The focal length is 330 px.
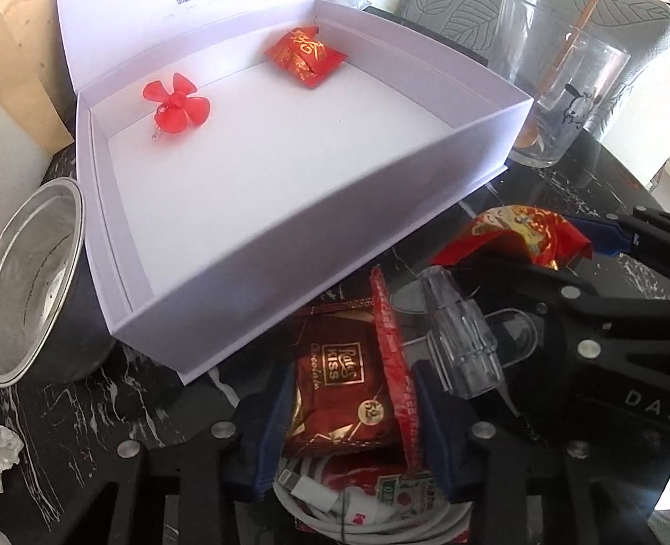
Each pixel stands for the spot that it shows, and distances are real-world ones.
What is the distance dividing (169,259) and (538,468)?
0.18 metres

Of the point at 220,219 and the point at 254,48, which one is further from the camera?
the point at 254,48

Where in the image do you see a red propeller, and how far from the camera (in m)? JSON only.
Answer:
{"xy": [176, 106], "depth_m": 0.187}

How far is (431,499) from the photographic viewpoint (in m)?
0.09

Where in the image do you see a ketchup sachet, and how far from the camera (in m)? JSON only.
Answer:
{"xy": [395, 357], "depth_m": 0.099}

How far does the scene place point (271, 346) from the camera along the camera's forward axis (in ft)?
0.45

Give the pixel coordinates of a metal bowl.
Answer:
(29, 277)

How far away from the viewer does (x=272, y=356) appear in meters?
0.14

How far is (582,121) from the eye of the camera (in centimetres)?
14.6

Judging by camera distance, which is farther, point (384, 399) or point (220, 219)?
point (220, 219)

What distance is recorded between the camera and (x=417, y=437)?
0.09 meters

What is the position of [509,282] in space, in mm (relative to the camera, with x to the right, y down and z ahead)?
(70, 4, 118)

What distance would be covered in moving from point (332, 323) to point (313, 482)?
6.2 cm

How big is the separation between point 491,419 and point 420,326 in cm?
5.3

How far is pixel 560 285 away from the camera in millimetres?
99

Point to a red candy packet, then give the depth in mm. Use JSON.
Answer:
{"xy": [307, 58], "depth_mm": 216}

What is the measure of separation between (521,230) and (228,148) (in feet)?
0.57

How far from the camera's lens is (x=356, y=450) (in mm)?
100

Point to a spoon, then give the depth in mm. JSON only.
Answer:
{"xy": [569, 48], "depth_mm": 106}

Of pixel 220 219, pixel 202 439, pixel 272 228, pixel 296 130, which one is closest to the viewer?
pixel 202 439

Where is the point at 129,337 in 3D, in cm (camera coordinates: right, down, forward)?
(-6.3, 1.9, 8.5)

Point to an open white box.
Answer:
[270, 213]

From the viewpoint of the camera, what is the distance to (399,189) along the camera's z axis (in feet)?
0.41
